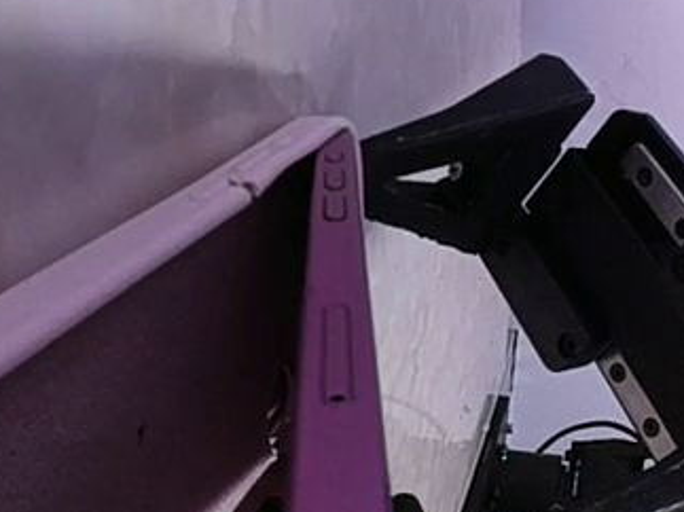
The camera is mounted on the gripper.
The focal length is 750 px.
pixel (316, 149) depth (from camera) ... 14.6 centimetres
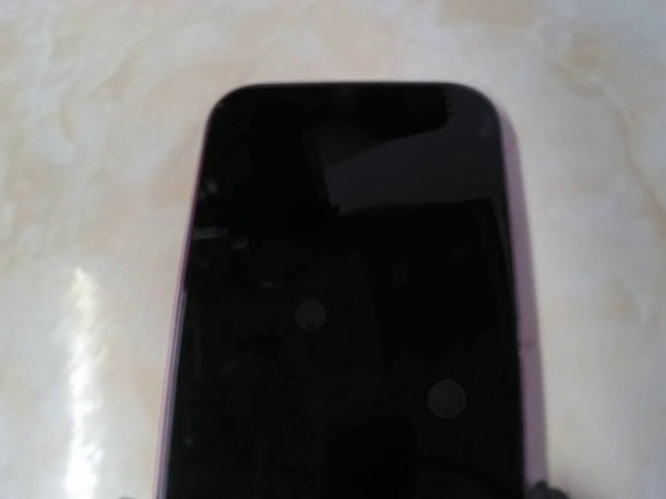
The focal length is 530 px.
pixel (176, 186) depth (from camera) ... 13.1 centimetres
